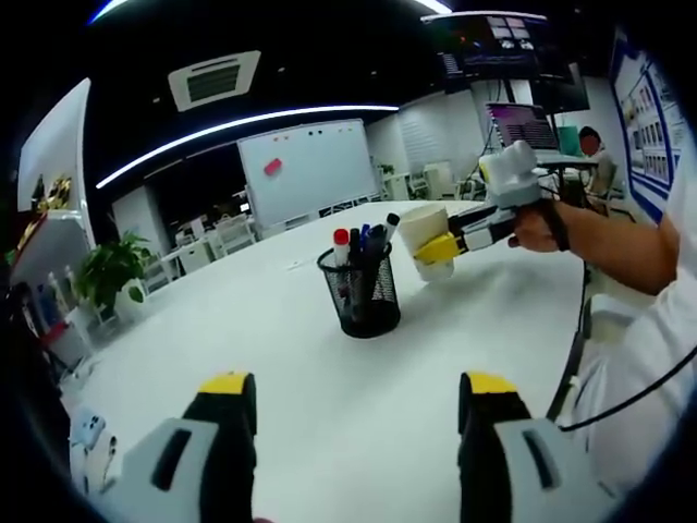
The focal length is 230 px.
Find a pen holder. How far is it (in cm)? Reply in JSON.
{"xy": [362, 289], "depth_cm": 24.5}
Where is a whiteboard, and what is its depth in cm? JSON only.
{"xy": [325, 169], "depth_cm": 140.6}
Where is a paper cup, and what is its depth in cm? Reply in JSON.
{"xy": [422, 223], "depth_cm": 27.1}
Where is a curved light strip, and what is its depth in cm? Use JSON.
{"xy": [281, 113], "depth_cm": 340.5}
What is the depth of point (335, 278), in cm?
24.4
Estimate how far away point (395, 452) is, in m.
0.130
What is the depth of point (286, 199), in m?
1.324
